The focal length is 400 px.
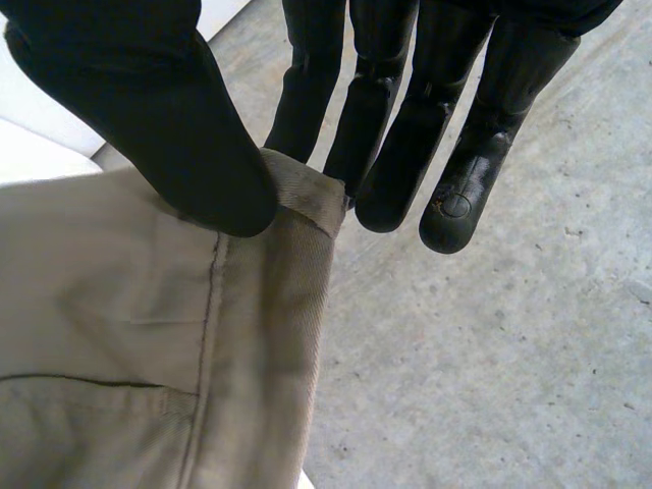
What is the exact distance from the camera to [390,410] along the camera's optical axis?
0.633m

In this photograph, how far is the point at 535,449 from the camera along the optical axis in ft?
1.874

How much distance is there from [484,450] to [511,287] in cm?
24.5

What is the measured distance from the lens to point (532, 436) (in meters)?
0.575

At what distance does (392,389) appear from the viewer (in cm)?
63.7

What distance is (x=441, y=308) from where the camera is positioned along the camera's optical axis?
2.094 feet

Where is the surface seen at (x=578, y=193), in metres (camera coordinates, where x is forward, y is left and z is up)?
(0.613, -0.394, 0.074)

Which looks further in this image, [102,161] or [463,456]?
[102,161]

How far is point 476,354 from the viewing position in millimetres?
613

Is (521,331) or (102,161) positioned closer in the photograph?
(521,331)

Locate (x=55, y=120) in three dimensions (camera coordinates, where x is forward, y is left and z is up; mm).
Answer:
(770, 517, 234)

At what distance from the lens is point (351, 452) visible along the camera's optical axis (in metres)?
0.638

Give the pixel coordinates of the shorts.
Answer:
[205, 337]

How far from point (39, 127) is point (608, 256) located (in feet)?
3.311

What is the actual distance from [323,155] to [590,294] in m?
0.482

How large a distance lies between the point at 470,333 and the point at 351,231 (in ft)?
0.825

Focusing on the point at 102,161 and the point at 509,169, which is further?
the point at 102,161

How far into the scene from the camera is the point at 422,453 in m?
0.610
